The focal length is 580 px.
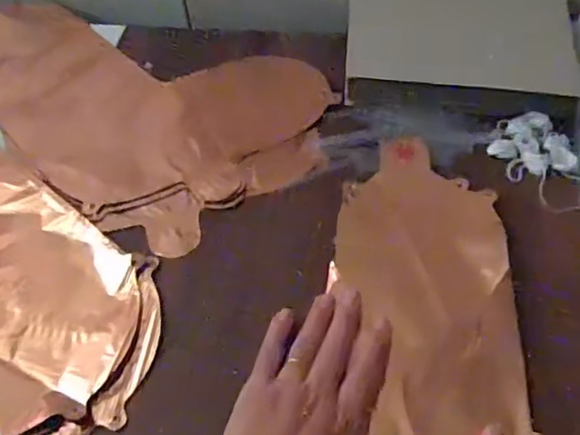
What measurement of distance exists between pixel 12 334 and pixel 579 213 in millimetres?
431

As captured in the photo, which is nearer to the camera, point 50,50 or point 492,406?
point 492,406

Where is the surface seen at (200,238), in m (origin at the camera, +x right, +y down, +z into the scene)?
(-0.072, 0.016, 0.468)

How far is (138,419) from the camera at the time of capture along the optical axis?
0.382 m

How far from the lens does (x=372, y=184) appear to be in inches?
19.21

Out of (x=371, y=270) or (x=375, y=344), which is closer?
(x=375, y=344)

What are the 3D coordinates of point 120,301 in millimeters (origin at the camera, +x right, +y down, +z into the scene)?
(-125, 62, 430)

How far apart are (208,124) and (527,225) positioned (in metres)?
0.286

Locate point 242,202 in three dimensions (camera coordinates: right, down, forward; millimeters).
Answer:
(-40, -13, 486)

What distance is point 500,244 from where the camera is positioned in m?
0.443

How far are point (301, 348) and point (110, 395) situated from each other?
129mm

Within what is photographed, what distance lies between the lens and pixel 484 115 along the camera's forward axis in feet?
1.708

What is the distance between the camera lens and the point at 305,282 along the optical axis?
432mm

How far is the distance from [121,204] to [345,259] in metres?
0.195

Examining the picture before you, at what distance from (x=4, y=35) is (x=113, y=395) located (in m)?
0.428

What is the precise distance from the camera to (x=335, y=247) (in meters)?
0.453

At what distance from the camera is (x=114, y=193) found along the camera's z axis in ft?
1.641

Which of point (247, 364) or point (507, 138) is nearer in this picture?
point (247, 364)

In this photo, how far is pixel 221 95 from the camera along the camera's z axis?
1.791 ft

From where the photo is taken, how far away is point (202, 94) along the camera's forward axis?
1.807 feet

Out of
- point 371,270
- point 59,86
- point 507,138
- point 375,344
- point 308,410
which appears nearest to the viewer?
point 308,410

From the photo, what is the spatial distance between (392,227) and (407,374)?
11.7 centimetres

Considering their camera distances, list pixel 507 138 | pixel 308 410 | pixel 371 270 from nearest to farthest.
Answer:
pixel 308 410 < pixel 371 270 < pixel 507 138
